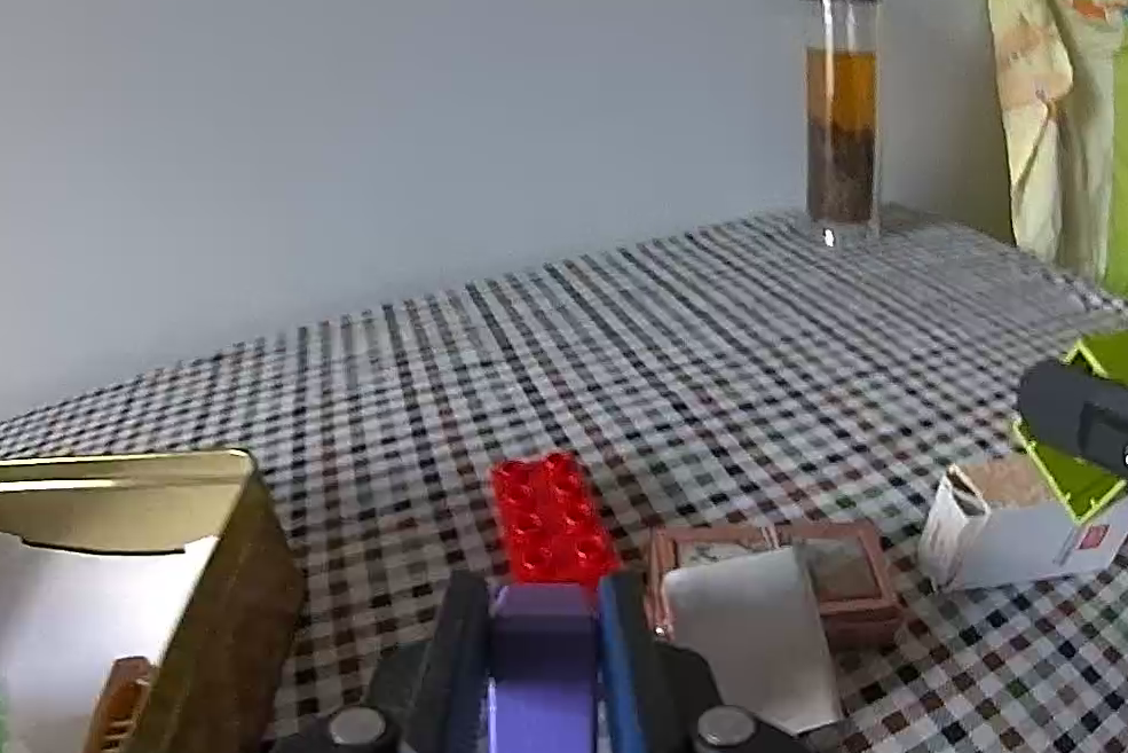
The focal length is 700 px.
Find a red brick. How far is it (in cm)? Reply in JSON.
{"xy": [551, 522], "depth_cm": 21.9}
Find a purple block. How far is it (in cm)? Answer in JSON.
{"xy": [542, 711], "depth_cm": 11.4}
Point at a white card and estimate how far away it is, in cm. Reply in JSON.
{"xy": [751, 648], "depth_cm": 15.3}
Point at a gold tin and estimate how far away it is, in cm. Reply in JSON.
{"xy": [242, 539], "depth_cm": 18.7}
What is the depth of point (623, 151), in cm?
46.0
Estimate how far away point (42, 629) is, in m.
0.202
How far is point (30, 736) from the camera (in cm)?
16.1
